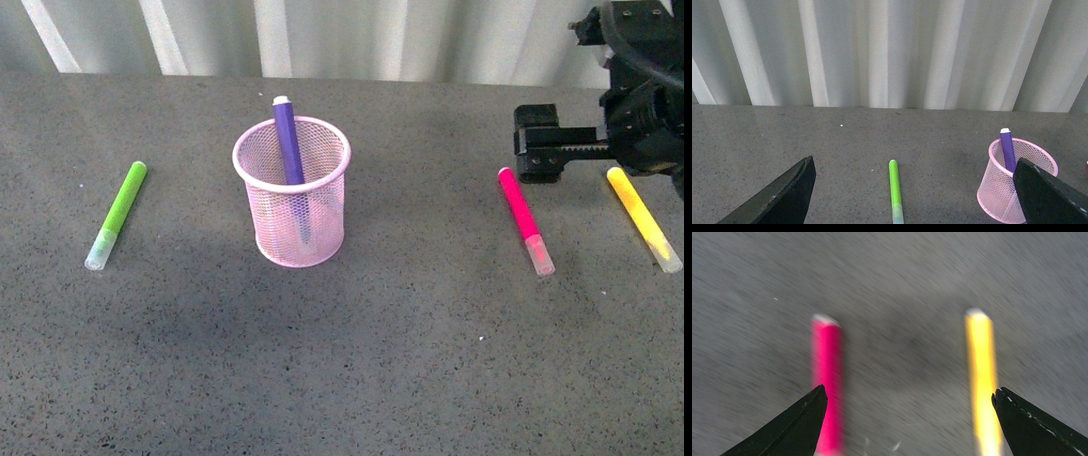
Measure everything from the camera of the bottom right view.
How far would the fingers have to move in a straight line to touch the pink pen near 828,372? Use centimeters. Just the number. 15.5
